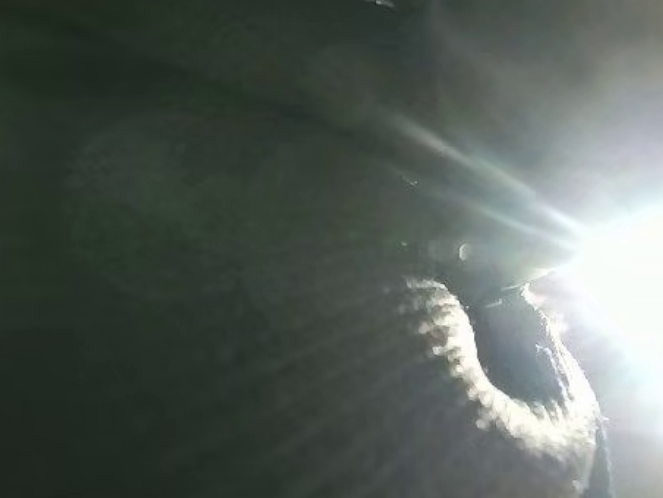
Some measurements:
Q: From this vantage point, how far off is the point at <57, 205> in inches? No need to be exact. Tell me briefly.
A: I'd say 2 inches.
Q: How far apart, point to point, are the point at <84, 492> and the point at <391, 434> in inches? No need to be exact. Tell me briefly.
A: Just about 1 inch.
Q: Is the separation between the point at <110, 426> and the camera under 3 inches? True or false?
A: True
